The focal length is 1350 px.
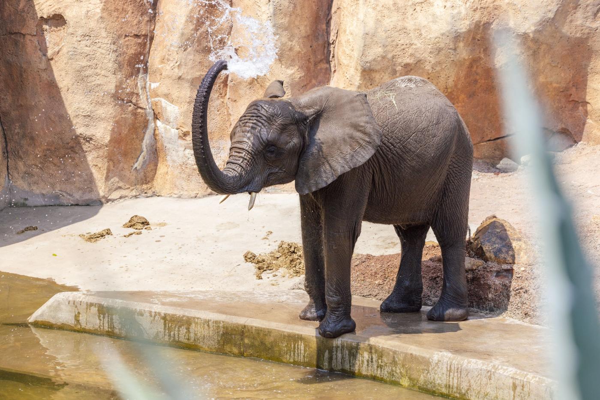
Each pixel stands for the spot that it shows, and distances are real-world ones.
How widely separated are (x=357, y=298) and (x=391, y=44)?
8.70 meters

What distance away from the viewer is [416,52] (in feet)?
65.9

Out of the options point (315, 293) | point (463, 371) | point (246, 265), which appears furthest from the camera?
point (246, 265)

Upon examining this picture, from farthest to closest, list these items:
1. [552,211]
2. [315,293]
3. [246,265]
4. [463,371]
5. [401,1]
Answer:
[401,1], [246,265], [315,293], [463,371], [552,211]

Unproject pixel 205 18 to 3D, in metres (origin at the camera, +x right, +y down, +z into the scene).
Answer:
(-1.50, -2.88, 21.42)

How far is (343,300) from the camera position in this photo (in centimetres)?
941

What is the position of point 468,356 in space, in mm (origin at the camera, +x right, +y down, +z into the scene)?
(1024, 950, 8203)

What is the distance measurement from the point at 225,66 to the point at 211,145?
13778mm

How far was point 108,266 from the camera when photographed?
617 inches

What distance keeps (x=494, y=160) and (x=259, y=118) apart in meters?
12.4

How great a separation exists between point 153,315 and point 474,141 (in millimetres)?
11303

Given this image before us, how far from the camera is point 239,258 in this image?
52.1 ft

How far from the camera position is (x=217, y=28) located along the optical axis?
71.0 ft

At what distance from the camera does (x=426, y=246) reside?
14.0 m

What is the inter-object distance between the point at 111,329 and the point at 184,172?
10.6 meters

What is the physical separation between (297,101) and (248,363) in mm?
1912

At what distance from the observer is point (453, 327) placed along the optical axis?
9.93m

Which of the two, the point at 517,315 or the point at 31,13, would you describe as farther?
the point at 31,13

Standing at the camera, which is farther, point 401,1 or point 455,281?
point 401,1

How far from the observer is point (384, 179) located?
32.8 ft

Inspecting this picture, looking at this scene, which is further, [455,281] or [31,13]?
[31,13]

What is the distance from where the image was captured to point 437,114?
10.2 meters

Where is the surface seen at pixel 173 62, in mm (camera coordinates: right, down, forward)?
(-1983, -2162, 21234)
